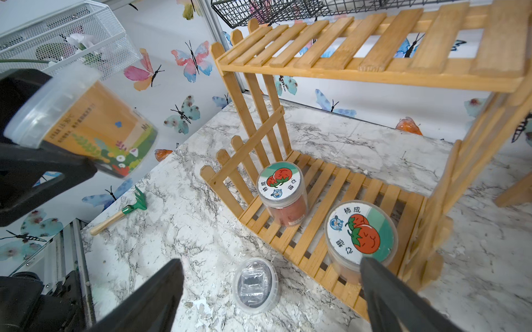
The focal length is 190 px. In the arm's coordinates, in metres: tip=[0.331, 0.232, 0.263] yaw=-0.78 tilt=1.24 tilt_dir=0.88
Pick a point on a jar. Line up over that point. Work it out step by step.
Jar: at (282, 179)
Going straight down, the gripper lands at: (314, 327)
Gap right in the picture ≈ -0.015 m
Gap up in the picture ≈ 0.175 m
Picture right, in the arm's axes = (cos(yaw), sin(yaw)) = (cos(-0.78), sin(-0.78)) = (0.711, -0.703)
Picture up, in the arm's axes = (-sin(yaw), cos(yaw)) = (0.703, 0.711)
Move = gap right · picture right + gap up · picture up = -0.015 · (0.711, -0.703) + 0.175 · (0.703, 0.711) = (0.112, 0.135) m
Goal = tip + move = (0.331, 0.232) + (0.112, 0.135) = (0.443, 0.367) m
Length of the move = √(0.112² + 0.135²) = 0.175 m
Already lined up (within 0.02 m)? 0.175 ≥ 0.02, so no
